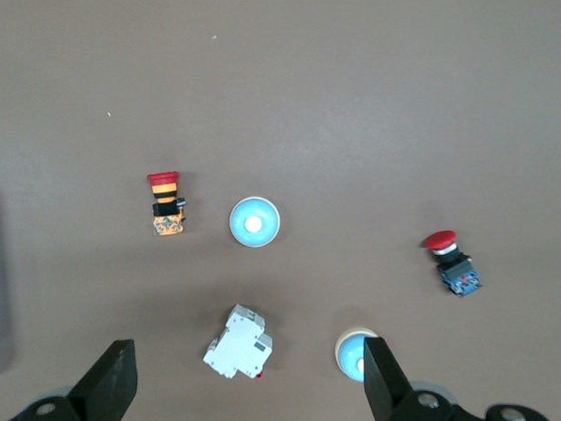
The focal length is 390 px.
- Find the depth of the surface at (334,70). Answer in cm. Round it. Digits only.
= 49
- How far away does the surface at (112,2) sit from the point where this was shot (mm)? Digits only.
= 481
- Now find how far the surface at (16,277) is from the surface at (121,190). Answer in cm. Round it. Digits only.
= 18
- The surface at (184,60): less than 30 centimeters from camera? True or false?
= False
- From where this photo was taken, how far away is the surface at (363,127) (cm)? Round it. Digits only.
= 50
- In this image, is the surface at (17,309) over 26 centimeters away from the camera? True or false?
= True
